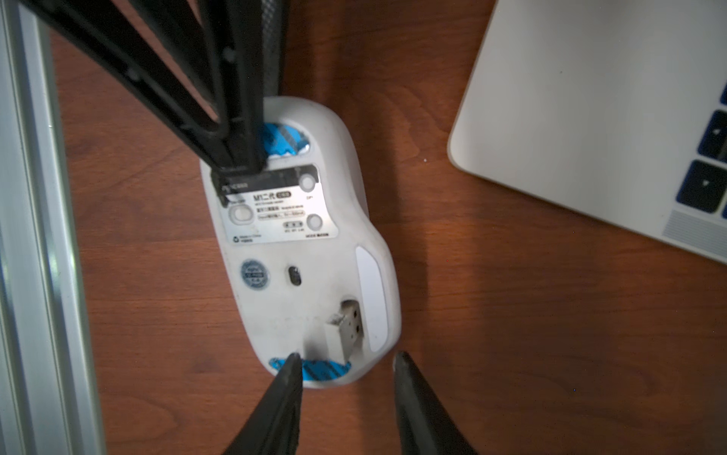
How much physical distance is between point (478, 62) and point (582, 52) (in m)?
0.043

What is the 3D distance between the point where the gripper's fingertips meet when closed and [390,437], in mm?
69

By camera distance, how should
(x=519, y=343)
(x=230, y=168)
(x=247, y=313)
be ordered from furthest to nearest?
(x=519, y=343) → (x=247, y=313) → (x=230, y=168)

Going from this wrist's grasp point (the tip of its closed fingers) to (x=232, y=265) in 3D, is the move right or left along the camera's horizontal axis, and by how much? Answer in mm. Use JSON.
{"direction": "left", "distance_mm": 46}

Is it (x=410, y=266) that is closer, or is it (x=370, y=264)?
(x=370, y=264)

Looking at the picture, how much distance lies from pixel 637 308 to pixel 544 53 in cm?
11.6

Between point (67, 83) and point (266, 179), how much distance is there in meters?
0.135

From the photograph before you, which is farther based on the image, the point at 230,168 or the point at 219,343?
the point at 219,343

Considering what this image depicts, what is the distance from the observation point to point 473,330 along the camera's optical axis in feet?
0.410

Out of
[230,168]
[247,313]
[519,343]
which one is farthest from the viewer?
[519,343]

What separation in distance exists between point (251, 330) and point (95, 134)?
0.126 metres

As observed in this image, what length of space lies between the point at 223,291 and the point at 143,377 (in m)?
0.067

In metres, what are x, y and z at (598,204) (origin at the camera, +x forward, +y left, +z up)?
(0.110, -0.107, 0.008)

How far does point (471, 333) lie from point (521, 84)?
107 mm

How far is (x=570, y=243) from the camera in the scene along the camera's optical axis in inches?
4.65

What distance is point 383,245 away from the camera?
0.090m

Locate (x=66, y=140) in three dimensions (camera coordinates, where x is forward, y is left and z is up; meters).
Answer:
(0.131, 0.148, 0.040)

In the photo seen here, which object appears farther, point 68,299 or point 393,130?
point 68,299

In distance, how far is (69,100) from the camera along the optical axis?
5.10 inches

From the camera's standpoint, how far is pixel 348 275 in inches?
3.60

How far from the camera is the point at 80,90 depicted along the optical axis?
12.9 centimetres

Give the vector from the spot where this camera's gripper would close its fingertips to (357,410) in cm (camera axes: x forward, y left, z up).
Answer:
(3.8, -0.2, -4.0)

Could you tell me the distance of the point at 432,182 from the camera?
120 millimetres

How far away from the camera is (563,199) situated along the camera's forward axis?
111 millimetres

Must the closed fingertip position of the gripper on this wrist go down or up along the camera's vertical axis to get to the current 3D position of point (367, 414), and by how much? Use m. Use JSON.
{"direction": "down", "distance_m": 0.042}

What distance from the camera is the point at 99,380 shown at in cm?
14.3

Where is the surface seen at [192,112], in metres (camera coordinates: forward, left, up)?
(0.068, 0.042, 0.028)
